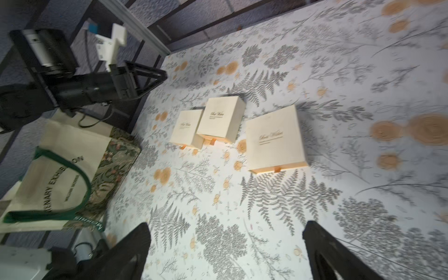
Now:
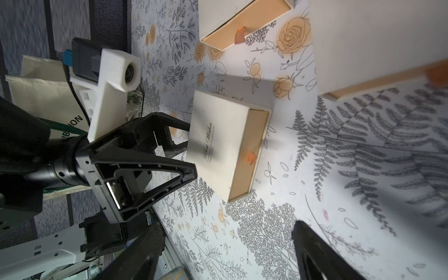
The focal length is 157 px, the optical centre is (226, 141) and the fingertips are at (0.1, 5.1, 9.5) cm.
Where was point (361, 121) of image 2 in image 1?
[263, 183]
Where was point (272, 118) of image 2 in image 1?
[231, 179]
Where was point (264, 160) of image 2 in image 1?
[226, 200]
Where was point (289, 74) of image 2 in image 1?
[241, 160]
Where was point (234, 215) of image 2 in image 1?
[203, 239]
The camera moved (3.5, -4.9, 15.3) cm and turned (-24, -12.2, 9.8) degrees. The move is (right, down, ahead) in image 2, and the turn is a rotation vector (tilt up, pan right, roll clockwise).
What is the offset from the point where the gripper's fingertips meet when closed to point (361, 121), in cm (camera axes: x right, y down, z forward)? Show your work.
Same point in image 1: (263, 183)
Lens distortion: small
With the camera's turn undone = (263, 183) rotated by (24, 12.2, -9.8) degrees = (302, 106)
Disparity in x = 302 − 361 = -59 px
Pixels from centre = 302 − 226 = 76 px
Depth = (focal length × move right − pixels from centre × move ahead) / disparity = (157 × 3.5 − 76 × 15.3) / (-59) = (549.5 − 1162.8) / (-59) = -613.3 / (-59) = 10.4 cm
Right of the camera = (x − centre x) × depth / focal length = (361 − 226) × 10.4 / 157 = 8.9 cm
Down from the camera = (y − centre y) × depth / focal length = (121 − 141) × 10.4 / 157 = -1.3 cm
From the fingertips = (right, down, depth) − fingertips = (8.9, -1.3, 10.4) − (0.1, 5.1, 9.5) = (8.8, -6.4, 0.9) cm
Between the fingers? no
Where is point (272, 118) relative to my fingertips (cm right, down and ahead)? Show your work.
Same point in image 1: (231, 179)
Lens distortion: small, but non-square pixels can throw off triangulation
Depth ≈ 15.3 cm
Right of the camera ≈ 4.5 cm
Down from the camera ≈ -2.0 cm
From the fingertips = (right, down, depth) − fingertips = (4.5, -2.0, 15.3) − (0.1, 5.1, 9.5) = (4.4, -7.1, 5.8) cm
Between the fingers? no
